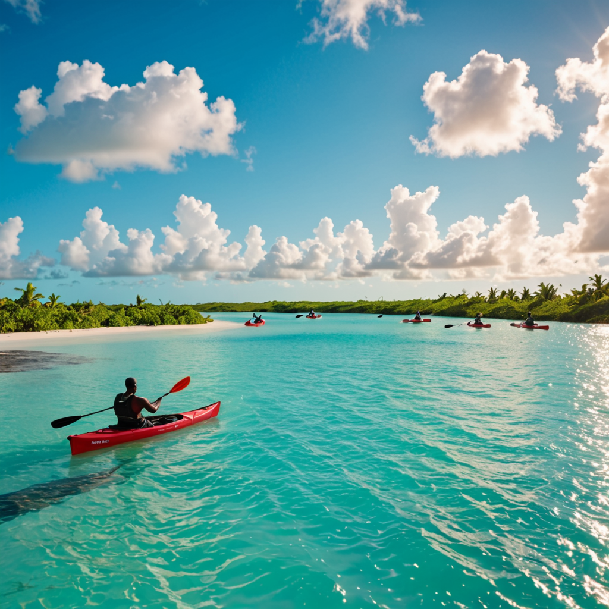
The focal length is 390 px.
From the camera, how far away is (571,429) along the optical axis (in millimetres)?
13391

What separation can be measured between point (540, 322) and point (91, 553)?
83125mm

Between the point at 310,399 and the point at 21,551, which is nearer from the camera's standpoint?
the point at 21,551

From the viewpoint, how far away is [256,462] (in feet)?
35.5

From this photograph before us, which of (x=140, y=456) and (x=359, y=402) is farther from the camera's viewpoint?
(x=359, y=402)

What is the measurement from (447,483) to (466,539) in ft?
7.53

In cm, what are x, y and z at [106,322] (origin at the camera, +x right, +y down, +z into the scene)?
(-3013, 276, 5875)

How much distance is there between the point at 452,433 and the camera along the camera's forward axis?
1298 centimetres

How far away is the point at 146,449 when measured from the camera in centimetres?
1203

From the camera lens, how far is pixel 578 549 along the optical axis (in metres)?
6.86

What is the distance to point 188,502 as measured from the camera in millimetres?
8594

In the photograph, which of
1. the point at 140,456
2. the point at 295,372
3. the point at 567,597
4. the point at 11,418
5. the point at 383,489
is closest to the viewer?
the point at 567,597

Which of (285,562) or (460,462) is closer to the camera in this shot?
(285,562)

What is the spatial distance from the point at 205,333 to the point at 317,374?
3575 cm

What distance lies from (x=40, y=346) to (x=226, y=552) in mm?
39920

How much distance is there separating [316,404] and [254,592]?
1104 centimetres

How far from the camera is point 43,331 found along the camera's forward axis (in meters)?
49.7

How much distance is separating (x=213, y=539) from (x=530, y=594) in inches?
209

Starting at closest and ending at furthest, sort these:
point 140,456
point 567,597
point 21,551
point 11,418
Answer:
point 567,597
point 21,551
point 140,456
point 11,418

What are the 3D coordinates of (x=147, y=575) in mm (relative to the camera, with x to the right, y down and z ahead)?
(-2559, 4417, 6293)

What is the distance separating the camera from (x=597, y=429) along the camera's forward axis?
1332cm

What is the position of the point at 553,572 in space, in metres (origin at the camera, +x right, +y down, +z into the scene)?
(4.05, 4.35, 6.28)

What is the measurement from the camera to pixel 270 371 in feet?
83.2
